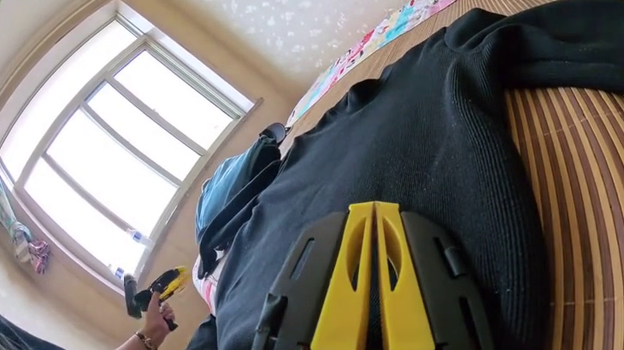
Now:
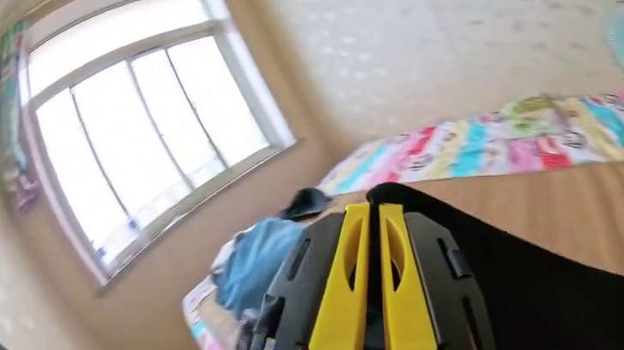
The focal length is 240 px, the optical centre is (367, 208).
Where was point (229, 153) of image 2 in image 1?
[201, 140]
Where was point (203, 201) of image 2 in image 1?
[188, 187]
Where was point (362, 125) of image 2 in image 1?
[309, 61]
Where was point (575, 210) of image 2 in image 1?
[482, 5]
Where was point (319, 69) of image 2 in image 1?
[250, 29]
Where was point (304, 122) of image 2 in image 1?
[256, 83]
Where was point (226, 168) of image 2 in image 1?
[202, 154]
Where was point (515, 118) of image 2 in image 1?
out of view
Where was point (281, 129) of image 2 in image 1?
[238, 99]
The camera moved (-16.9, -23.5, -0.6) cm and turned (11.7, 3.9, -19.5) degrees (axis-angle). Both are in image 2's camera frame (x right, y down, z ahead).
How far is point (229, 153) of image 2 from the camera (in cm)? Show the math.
In image 1: (201, 140)
Lens distortion: too large to triangulate
Depth ~ 160.8 cm
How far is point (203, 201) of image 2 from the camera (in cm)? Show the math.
In image 1: (188, 187)
Lens distortion: too large to triangulate
Depth ~ 133.9 cm
